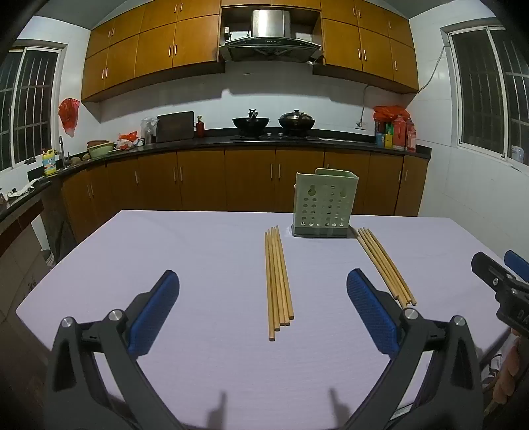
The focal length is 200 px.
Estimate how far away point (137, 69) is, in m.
1.28
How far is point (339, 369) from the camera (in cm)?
17.5
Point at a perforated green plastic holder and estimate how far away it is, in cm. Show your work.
Location: (324, 205)
Edges: (323, 238), (325, 168)
Size in the image = √((325 - 323)² + (238 - 168)²) = 70 px
Physical size ≈ 16.5 cm
Depth = focal length · physical size / size in the image = 200 · 16.5 / 70 = 47.1 cm
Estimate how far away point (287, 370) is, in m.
0.18
